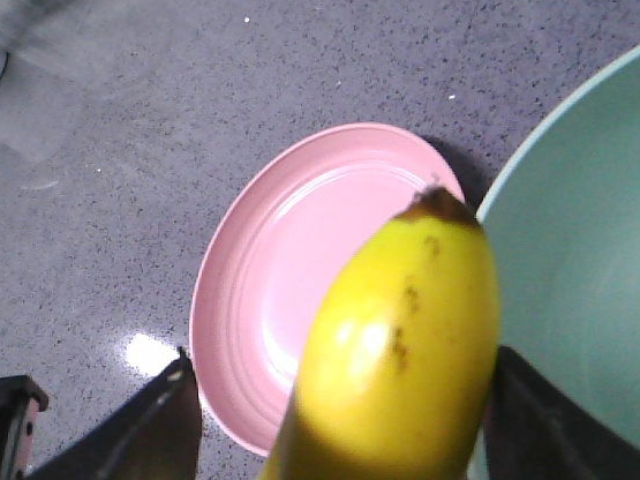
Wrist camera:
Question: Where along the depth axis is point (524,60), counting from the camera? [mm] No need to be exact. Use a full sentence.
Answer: Along the camera's viewing axis, point (524,60) is 321 millimetres out.

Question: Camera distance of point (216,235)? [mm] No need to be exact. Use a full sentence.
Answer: In camera coordinates, point (216,235) has a depth of 387 millimetres.

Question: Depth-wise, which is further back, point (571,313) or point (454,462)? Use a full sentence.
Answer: Looking at point (571,313) and point (454,462), the one further back is point (571,313).

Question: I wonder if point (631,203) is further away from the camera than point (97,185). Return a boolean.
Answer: false

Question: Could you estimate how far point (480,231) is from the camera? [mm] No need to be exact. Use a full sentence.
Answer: Relative to the camera, point (480,231) sits at a depth of 102 millimetres.

